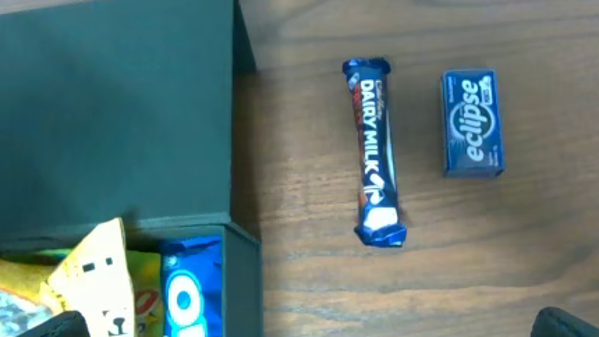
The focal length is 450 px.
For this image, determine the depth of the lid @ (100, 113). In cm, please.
30.2
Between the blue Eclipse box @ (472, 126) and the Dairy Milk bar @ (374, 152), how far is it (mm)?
73
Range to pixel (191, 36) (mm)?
311
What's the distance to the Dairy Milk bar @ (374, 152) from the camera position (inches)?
12.5
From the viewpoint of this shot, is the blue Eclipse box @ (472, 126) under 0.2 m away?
Nope.
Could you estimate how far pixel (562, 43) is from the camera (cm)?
35.2
